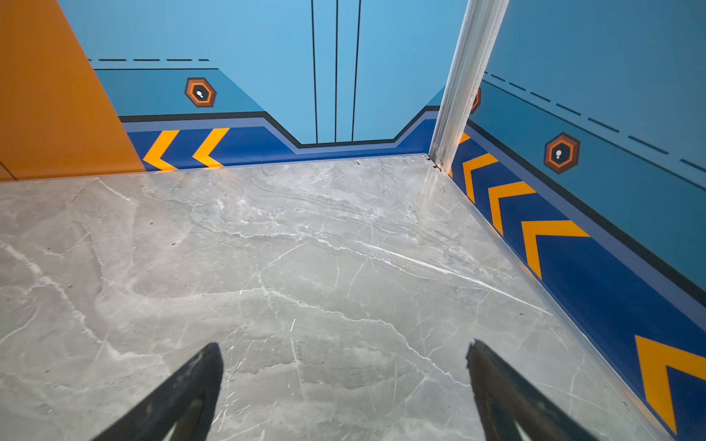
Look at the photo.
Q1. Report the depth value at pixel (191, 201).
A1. Approximately 376 millimetres.

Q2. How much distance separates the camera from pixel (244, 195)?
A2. About 392 millimetres.

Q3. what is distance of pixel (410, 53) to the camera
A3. Roughly 427 millimetres from the viewpoint.

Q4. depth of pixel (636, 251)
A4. It's about 249 millimetres away.

